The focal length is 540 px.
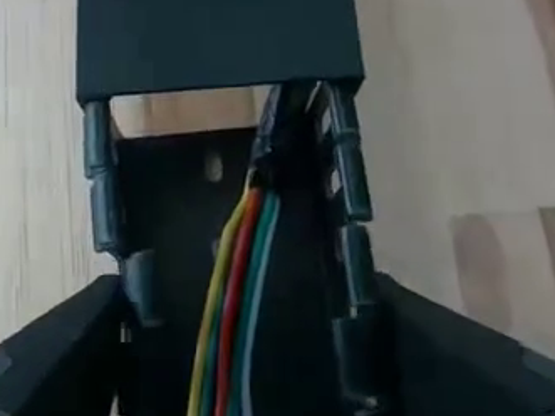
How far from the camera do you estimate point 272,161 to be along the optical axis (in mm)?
105

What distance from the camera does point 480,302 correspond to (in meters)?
0.15

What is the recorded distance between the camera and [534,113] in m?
0.16

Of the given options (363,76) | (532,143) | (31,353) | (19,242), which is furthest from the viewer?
(532,143)

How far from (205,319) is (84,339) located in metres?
0.03

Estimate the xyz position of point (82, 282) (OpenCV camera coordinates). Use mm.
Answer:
(-51, 20, 137)

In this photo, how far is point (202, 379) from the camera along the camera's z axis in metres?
0.09

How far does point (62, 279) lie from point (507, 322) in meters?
0.12

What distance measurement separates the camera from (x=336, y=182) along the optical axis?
0.10 metres

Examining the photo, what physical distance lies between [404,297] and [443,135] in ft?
0.25

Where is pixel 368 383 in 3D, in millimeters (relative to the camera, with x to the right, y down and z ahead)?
(14, 28, 91)

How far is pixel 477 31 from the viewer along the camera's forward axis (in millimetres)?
168

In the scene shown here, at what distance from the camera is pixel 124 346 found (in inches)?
3.74

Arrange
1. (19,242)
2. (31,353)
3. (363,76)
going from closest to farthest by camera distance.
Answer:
(31,353), (363,76), (19,242)

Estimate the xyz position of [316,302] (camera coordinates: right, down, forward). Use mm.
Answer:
(7, 18, 103)

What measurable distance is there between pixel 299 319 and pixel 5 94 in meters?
0.11

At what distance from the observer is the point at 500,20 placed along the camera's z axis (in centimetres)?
16.9

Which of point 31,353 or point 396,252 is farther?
point 396,252

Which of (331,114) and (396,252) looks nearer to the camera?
(331,114)

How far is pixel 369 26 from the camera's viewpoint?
0.16m

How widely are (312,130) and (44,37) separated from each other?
0.312 feet

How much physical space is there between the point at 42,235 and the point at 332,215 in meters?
0.08
